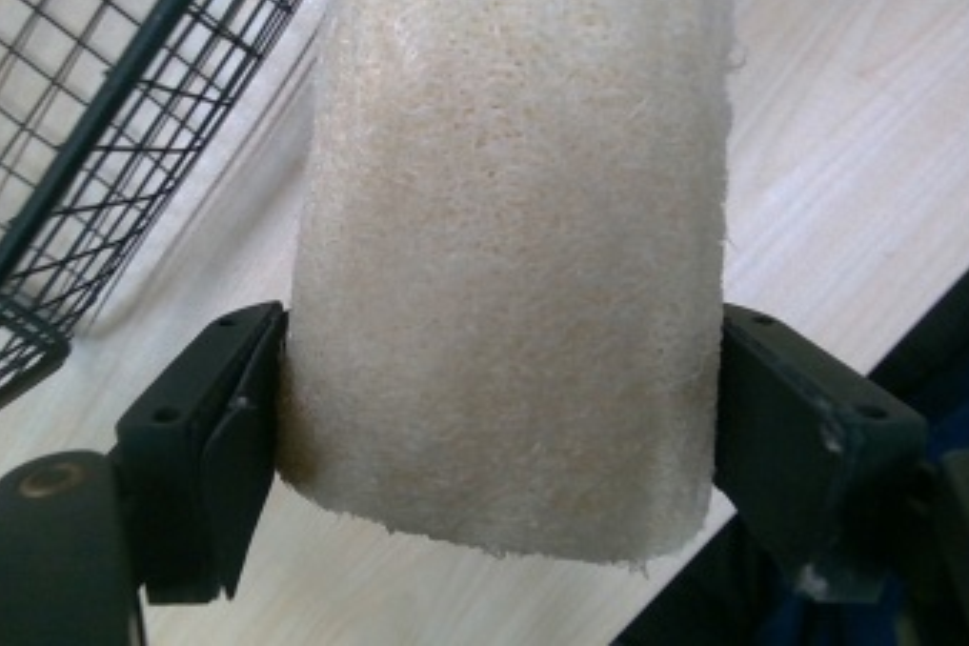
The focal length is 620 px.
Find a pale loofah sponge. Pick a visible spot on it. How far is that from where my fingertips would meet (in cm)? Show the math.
Where the fingertips would meet: at (482, 344), depth ≈ 11.4 cm
Pale loofah sponge: at (501, 361), depth ≈ 7.1 cm
Ahead = object depth − fingertip depth = 7.1 − 11.4 = -4.3 cm
Right of the fingertips ≈ -0.1 cm
Down from the fingertips ≈ -0.1 cm
Total distance = √(ahead² + right² + down²) = √((-4.3)² + (-0.1)² + (-0.1)²) = 4.3 cm
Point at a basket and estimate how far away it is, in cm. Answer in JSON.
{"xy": [35, 81], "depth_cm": 15.9}
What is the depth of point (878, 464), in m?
0.066
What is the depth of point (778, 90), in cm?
17.4
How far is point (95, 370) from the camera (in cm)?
18.2
